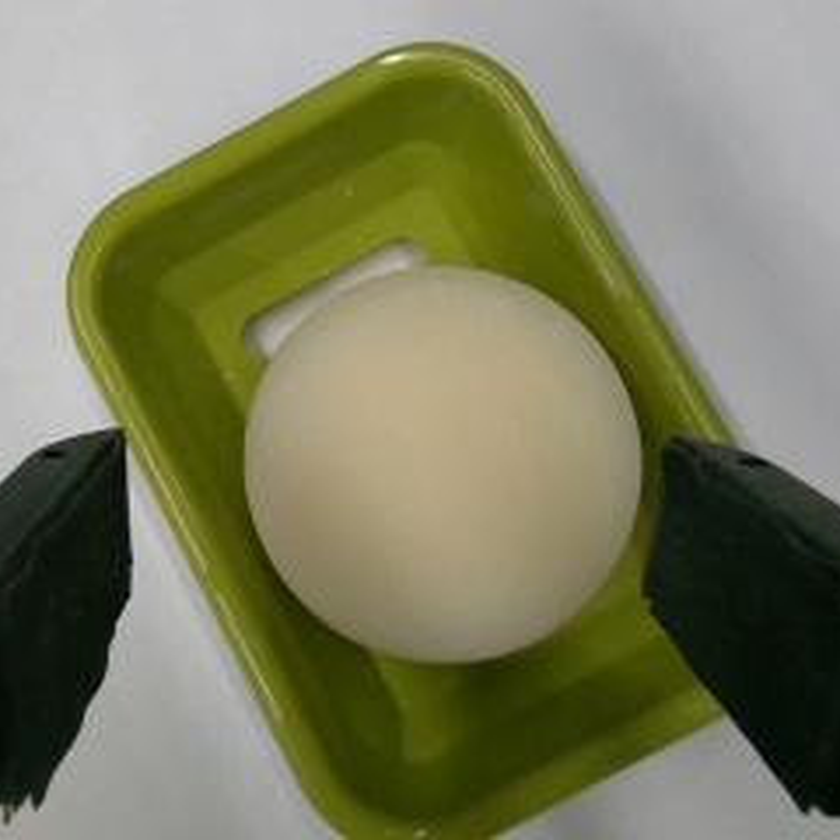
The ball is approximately 65 mm in width.
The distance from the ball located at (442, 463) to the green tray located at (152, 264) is 70 mm.
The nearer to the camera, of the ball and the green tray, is the ball.
